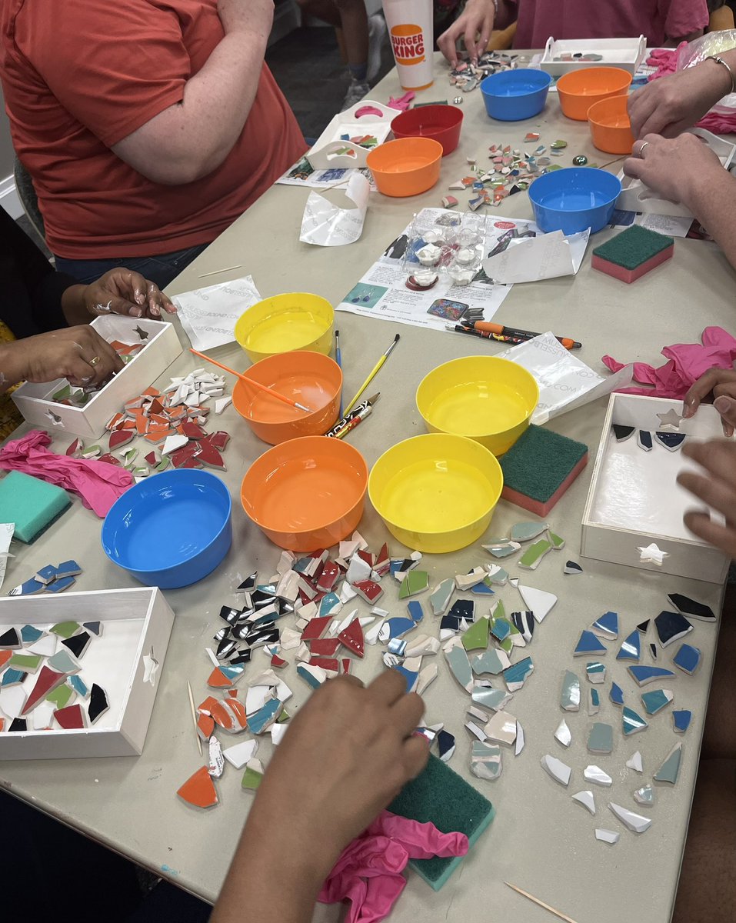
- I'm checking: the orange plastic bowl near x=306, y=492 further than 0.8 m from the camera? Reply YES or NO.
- YES
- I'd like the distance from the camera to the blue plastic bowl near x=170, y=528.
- approx. 98.7 cm
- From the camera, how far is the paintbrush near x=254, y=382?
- approx. 108.5 cm
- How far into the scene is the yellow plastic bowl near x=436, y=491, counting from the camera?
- approx. 96.1 cm
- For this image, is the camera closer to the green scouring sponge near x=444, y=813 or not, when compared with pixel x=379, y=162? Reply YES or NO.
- YES
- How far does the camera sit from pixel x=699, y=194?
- approx. 115.3 cm
